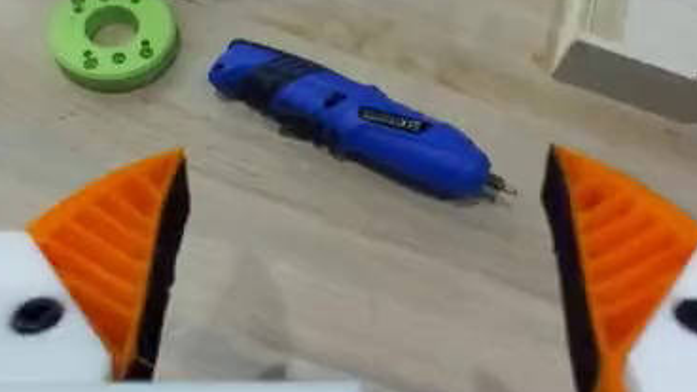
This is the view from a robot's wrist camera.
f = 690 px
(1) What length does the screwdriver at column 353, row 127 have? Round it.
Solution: It comes to about 22 cm.
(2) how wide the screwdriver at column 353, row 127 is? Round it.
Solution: About 5 cm across.
